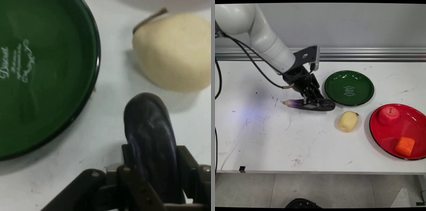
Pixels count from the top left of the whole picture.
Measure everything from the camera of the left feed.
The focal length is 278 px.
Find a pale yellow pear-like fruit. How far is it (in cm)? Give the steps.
Pixel: (179, 51)
Edges: (170, 90), (184, 13)
Size in the image = √((184 − 170)² + (90 − 13)²) = 78 px
Physical size ≈ 7.2 cm
Depth = focal length × physical size ÷ size in the image = 278 × 7.2 ÷ 78 = 25.7 cm
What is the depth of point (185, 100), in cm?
29.3
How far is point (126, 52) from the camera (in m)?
0.313
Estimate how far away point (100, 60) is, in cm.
30.0
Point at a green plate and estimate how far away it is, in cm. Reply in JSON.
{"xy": [25, 78], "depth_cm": 30.6}
